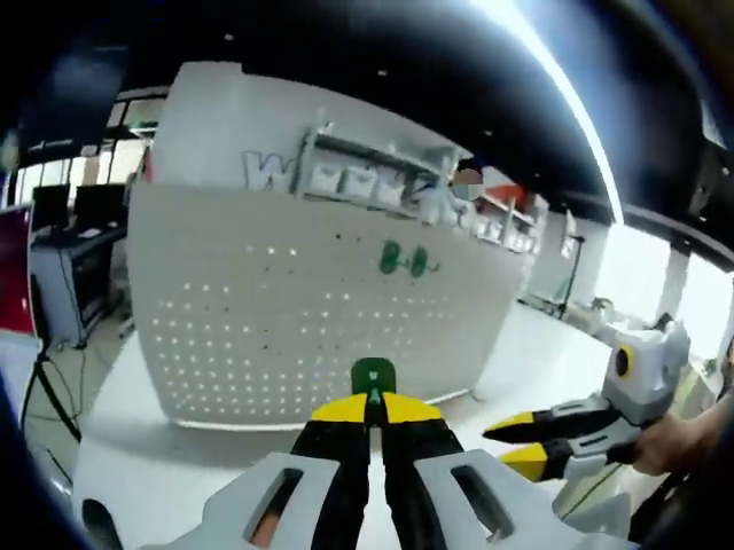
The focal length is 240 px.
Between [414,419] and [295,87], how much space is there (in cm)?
307.3

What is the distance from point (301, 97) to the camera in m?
2.10

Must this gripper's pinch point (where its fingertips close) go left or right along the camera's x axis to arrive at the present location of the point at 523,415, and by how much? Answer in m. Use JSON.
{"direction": "right", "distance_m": 0.142}

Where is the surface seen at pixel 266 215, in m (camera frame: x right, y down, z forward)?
(-0.115, -0.071, 0.247)

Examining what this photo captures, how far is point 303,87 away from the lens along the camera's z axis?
2052 mm

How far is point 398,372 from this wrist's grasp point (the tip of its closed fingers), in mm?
321

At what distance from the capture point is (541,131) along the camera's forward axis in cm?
205.9

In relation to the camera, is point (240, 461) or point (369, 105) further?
point (369, 105)

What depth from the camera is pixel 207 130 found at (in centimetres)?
174.6

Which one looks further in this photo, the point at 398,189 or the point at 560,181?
the point at 560,181

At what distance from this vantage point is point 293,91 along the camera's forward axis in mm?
2023

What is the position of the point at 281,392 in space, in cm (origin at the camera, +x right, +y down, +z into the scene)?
(-13.7, 17.2, 32.8)

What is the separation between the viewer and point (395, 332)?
0.38m

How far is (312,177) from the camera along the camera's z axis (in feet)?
6.50

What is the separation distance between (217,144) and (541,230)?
18.066ft

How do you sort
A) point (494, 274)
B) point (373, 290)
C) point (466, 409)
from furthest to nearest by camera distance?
1. point (466, 409)
2. point (494, 274)
3. point (373, 290)

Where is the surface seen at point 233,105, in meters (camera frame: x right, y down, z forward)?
(-1.463, -1.859, 1.788)

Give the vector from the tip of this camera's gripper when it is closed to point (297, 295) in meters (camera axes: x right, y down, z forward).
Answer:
(-0.088, -0.032, 0.169)

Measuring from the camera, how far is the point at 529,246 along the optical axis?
12.524 feet

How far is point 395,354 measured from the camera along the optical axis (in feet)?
1.31

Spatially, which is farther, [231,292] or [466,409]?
[466,409]

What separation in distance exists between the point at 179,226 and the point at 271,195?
0.374ft

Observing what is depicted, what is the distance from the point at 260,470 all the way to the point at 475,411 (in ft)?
1.91

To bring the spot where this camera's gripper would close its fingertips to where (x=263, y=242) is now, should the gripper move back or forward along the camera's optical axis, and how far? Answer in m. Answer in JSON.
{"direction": "forward", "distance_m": 0.131}

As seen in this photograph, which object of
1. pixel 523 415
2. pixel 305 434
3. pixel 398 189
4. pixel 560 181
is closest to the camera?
pixel 305 434

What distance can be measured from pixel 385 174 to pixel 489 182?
1.98m

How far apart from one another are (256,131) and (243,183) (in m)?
0.61
